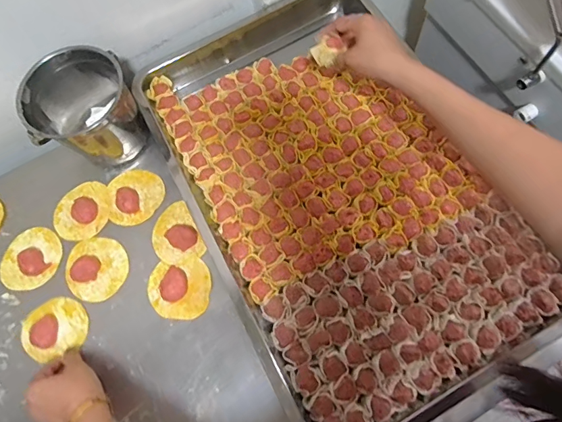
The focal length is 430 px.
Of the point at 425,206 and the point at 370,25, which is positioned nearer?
the point at 370,25

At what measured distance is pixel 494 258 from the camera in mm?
519

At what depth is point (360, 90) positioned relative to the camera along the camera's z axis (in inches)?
23.65

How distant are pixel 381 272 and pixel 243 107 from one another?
297 millimetres

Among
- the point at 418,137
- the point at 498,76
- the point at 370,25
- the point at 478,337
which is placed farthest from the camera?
the point at 498,76

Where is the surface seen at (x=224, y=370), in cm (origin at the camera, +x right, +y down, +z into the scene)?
(-6.9, 19.4, 55.2)

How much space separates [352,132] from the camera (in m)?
0.59

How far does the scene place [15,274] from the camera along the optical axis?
23.45 inches

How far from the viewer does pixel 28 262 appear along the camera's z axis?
58.1cm

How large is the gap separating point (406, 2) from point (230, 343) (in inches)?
25.17

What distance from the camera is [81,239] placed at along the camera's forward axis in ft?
1.98

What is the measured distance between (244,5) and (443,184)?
1.340 ft

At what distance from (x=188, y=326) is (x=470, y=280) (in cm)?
35.5

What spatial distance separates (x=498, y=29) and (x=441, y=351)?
44.4 centimetres

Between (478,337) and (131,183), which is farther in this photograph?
(131,183)

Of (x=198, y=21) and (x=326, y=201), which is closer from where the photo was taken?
(x=326, y=201)

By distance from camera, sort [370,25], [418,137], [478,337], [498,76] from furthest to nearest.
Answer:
[498,76]
[418,137]
[478,337]
[370,25]

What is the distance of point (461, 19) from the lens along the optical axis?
640 mm

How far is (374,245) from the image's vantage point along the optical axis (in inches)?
21.40

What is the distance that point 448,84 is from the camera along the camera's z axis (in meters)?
0.41

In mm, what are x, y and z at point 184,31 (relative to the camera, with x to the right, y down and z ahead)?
(-148, -276, 633)

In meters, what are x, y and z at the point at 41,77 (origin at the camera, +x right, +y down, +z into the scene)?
(-0.312, -0.175, 0.548)

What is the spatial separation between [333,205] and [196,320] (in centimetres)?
22.9
